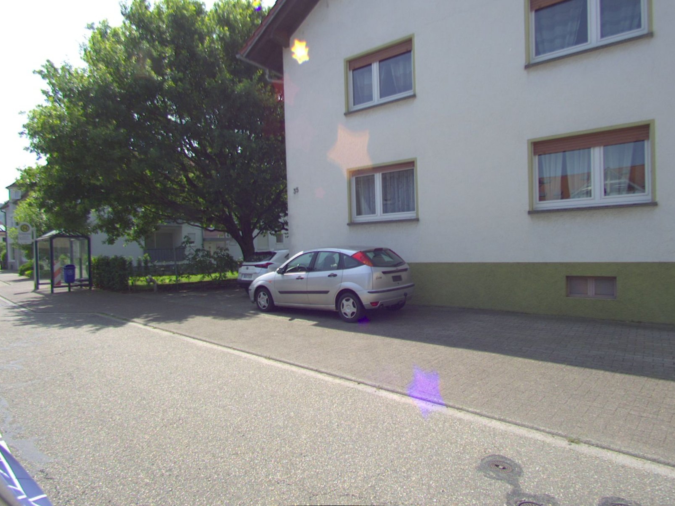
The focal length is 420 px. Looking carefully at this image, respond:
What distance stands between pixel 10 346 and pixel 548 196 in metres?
10.2

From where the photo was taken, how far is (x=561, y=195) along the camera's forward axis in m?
8.19

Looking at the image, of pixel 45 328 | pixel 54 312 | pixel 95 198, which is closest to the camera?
pixel 45 328

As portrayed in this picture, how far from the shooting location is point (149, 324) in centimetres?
912

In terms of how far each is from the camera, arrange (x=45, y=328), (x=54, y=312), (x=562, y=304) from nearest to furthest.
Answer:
1. (x=562, y=304)
2. (x=45, y=328)
3. (x=54, y=312)

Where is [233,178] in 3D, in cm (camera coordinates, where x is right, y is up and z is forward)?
(-432, 299, 1749)

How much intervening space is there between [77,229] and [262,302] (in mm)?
10846

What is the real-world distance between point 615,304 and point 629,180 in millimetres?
2180

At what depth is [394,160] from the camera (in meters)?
9.89

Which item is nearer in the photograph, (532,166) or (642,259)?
(642,259)

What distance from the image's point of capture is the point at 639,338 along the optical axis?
6.12 meters

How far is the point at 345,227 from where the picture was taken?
35.4ft

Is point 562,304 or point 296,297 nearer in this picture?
point 562,304

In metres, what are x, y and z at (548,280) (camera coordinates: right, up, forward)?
(4.00, -0.50, 7.98)

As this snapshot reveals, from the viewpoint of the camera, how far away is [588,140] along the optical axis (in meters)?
7.61

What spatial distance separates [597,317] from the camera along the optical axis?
295 inches

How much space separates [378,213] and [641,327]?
566 centimetres

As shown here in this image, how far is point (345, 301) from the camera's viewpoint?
8154 mm

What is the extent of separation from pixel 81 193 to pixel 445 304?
45.0 ft

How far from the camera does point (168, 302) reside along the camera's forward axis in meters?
12.7

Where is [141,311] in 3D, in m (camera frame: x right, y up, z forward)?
(-5.12, -1.49, 10.98)

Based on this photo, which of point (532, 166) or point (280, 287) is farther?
point (280, 287)

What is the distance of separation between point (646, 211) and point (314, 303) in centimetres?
615
